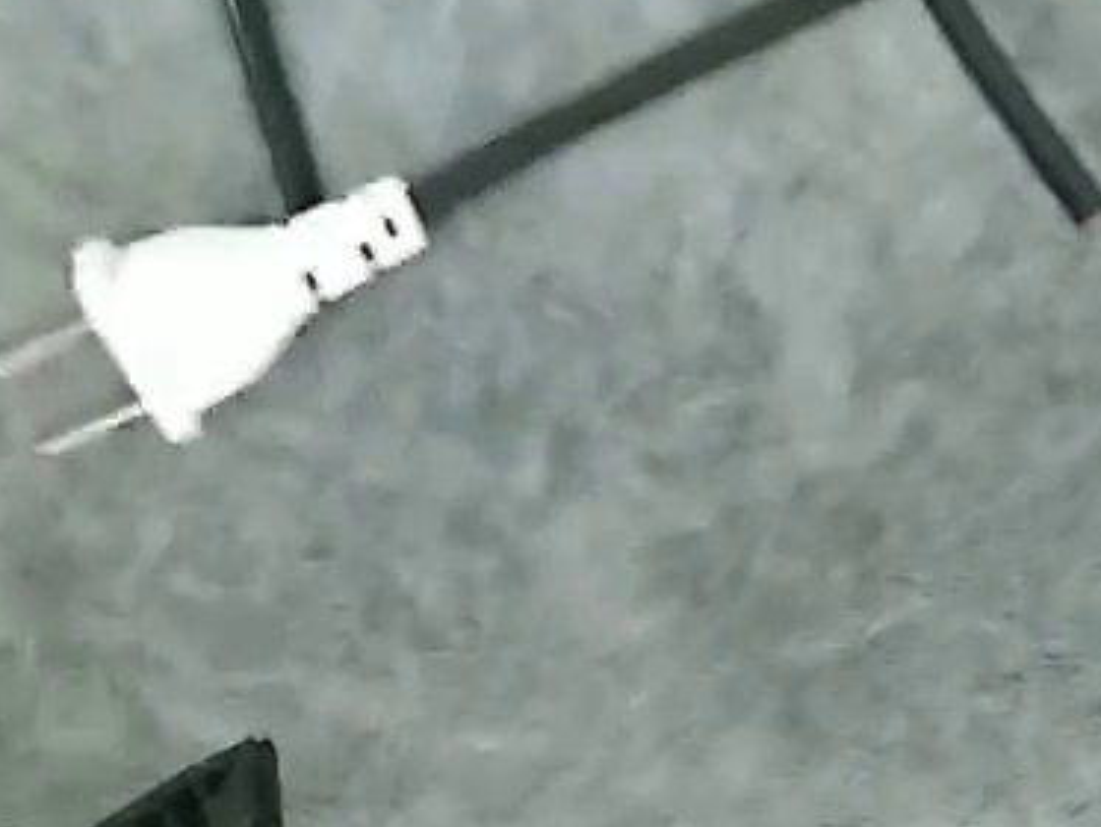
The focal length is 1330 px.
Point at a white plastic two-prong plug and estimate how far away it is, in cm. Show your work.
Position in the image: (193, 308)
Edge pixels: (192, 228), (227, 396)
Apparent size = √((227 − 192)² + (396 − 228)²) = 172 px
Physical size ≈ 2.0 cm
Depth = focal length × physical size / apparent size = 1330 × 2.0 / 172 = 15.5 cm
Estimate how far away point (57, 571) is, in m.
0.183
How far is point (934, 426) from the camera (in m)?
0.178
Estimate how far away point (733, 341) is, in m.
0.173
